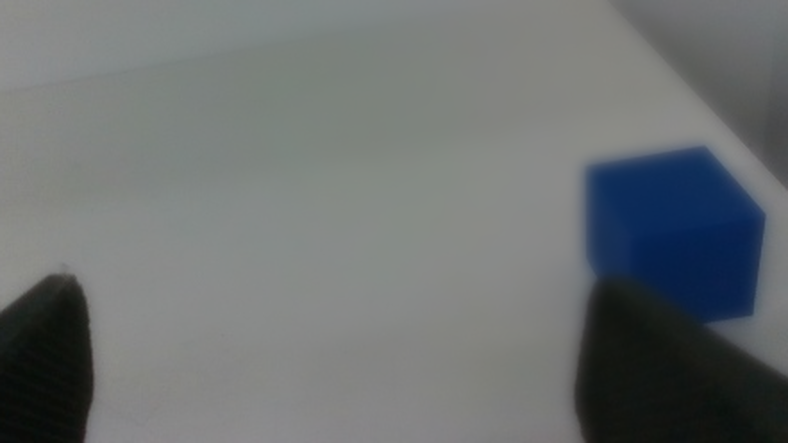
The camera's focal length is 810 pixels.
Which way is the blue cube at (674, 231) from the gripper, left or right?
Right
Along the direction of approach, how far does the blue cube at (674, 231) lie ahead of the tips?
Approximately 6.1 inches
